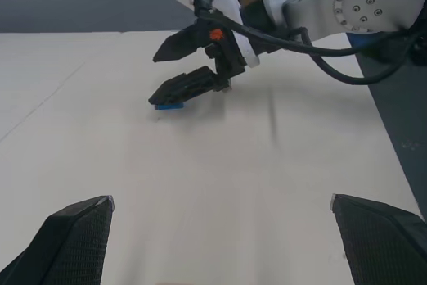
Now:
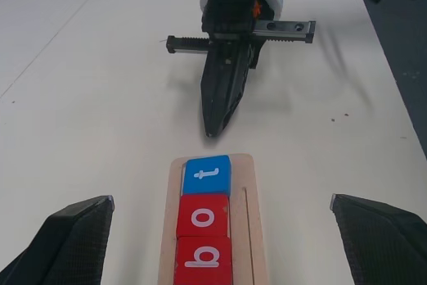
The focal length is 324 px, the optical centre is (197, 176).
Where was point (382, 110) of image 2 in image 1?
hidden
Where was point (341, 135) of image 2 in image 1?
[312, 223]
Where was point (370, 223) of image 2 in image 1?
on the gripper
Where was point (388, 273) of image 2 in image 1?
on the gripper
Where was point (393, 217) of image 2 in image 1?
on the gripper
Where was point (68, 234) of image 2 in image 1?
on the gripper
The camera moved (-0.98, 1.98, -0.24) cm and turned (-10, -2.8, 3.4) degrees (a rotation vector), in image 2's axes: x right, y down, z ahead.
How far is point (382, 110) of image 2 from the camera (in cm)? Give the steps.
Same point in image 1: hidden, so can't triangulate
Depth by eye: about 27.0 cm
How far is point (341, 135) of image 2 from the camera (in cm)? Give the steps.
Same point in image 1: (312, 223)
Lens distortion: small
Corrected for the turn = (312, 223) rotated by (10, 2.8, -3.4) degrees = (330, 159)
Parallax in y = 159 - 135 = 24 px
Pixels from centre = 159 - 176 = -17 px
Depth = (focal length * move down - pixels from centre * move ahead) / parallax = (324 * 1.98 - (-17) * (-0.24)) / 24 = (641.52 - 4.08) / 24 = 637.44 / 24 = 26.6 cm
